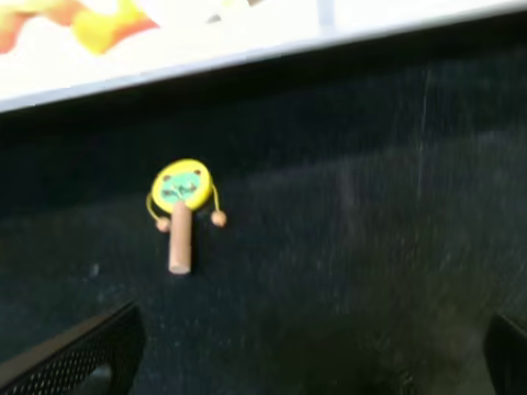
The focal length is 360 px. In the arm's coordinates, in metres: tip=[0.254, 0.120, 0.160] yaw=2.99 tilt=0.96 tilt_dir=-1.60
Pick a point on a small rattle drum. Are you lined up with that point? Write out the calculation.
Small rattle drum: pixel (182, 214)
Spot straight below the gripper: (353, 350)
Error right in the image: about -0.131 m
Error up in the image: about 0.097 m
Image right, in the arm's axes = (cos(yaw), sin(yaw)) = (cos(2.99), sin(2.99)) = (-0.989, 0.151)
Image up, in the arm's axes = (-sin(yaw), cos(yaw)) = (-0.151, -0.989)
Move = error right * image right + error up * image up = -0.131 * (-0.989, 0.151) + 0.097 * (-0.151, -0.989) = (0.115, -0.116) m
Target = tip + move = (0.254, 0.120) + (0.115, -0.116) = (0.369, 0.004) m
Distance to move = sqrt(0.115^2 + (-0.116)^2) = 0.163 m
Lined up (within 0.02 m)? 0.163 >= 0.02, so no
